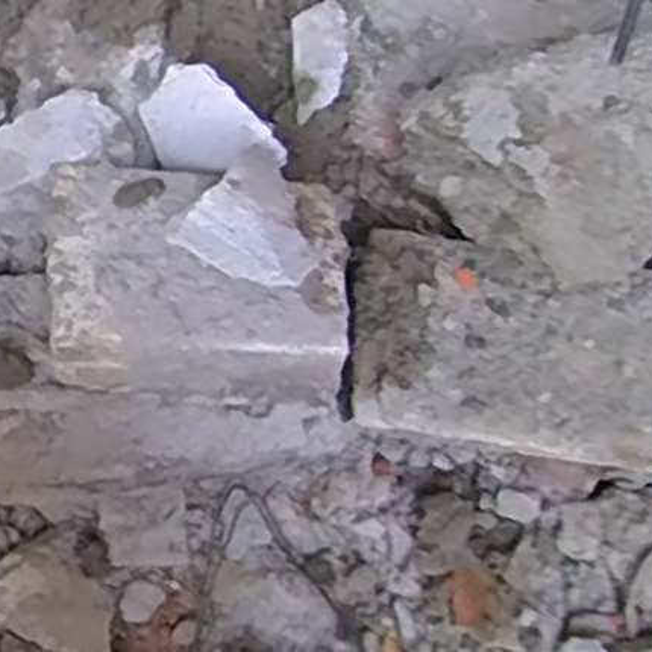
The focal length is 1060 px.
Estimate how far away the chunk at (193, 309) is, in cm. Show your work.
Edge pixels: (46, 273), (344, 275)
Actual size ≈ 12.4 cm
Apparent size = √((344 − 46)² + (275 − 273)²) = 298 px
Distance = focal length × actual size ÷ apparent size = 1060 × 12.4 ÷ 298 = 44.1 cm
